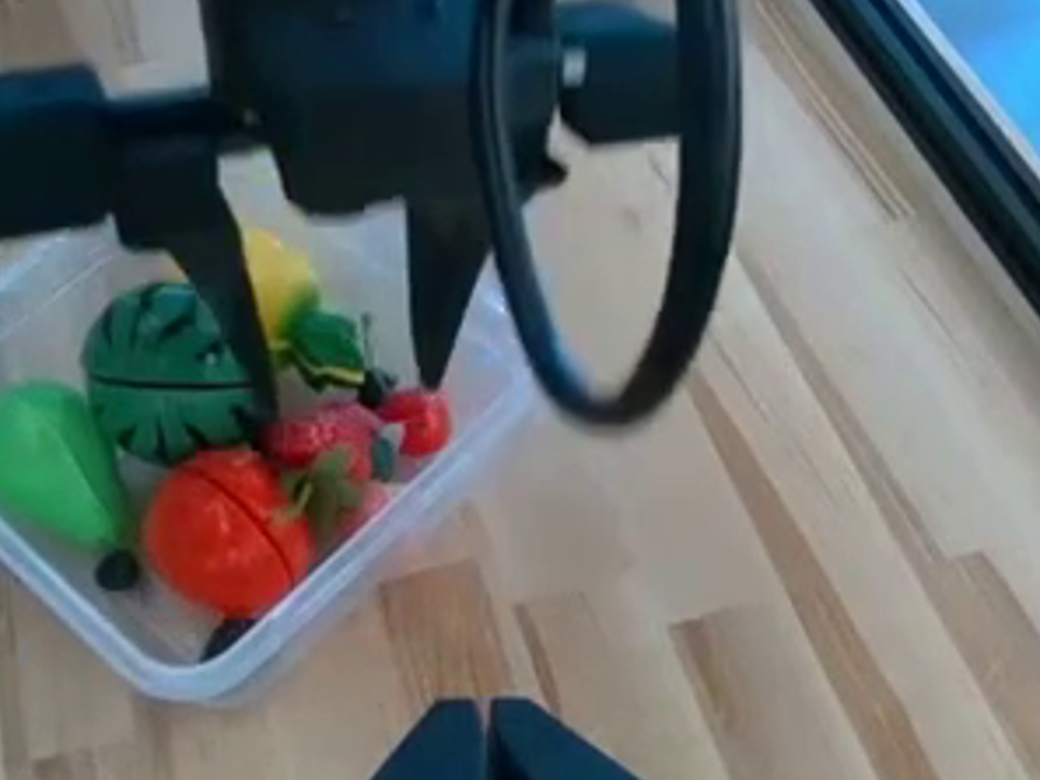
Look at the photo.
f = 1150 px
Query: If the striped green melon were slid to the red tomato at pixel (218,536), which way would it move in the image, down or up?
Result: down
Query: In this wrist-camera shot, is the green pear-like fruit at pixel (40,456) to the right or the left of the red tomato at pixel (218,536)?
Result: left
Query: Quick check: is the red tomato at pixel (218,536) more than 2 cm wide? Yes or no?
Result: yes
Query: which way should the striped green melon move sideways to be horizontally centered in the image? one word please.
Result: right
